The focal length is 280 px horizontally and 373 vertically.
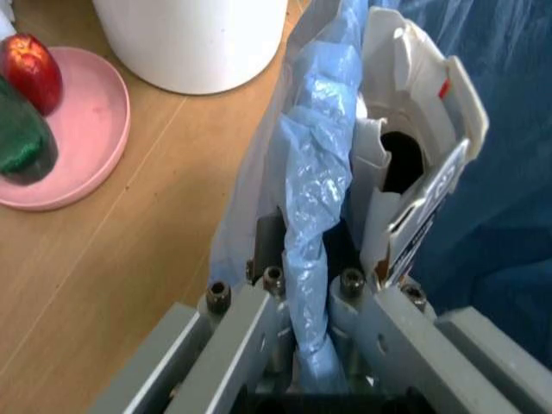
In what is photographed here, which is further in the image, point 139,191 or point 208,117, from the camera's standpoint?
point 208,117

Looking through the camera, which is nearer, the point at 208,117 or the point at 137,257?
the point at 137,257

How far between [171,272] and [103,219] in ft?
0.366

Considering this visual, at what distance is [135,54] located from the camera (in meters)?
0.429

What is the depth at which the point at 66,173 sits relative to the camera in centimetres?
38.5

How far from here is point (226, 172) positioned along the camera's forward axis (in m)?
0.435

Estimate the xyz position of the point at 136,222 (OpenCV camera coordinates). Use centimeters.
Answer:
(-19.3, 1.5, 38.7)

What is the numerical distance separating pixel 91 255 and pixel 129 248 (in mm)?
47

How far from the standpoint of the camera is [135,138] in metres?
0.429

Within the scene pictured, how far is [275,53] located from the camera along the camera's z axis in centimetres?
51.4

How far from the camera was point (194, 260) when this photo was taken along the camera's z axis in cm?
38.3

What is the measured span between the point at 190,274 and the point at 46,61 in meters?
0.293

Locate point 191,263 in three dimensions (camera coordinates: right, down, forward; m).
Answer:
(-0.114, 0.058, 0.381)

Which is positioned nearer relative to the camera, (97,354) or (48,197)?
(97,354)

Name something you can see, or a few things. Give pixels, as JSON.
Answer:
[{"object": "white carton", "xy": [414, 164]}]

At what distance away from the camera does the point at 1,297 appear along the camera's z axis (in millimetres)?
330

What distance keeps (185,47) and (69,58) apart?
0.191 m

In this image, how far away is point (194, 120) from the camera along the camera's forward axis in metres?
0.458
